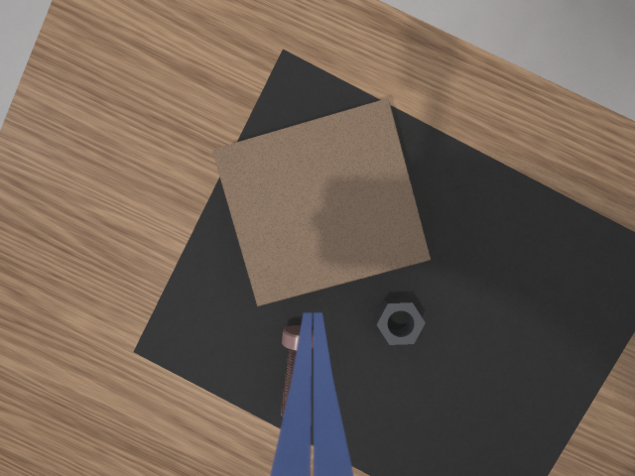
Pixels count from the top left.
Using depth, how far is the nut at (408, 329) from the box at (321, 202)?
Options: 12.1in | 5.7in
5.7in
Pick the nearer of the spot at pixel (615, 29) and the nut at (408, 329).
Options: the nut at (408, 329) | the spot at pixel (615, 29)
the nut at (408, 329)
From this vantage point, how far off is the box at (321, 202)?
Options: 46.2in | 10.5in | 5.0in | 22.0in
10.5in
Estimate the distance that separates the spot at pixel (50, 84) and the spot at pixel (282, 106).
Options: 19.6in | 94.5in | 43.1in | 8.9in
8.9in
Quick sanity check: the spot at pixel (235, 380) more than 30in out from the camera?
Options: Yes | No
No
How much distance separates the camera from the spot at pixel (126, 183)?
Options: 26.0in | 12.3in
12.3in
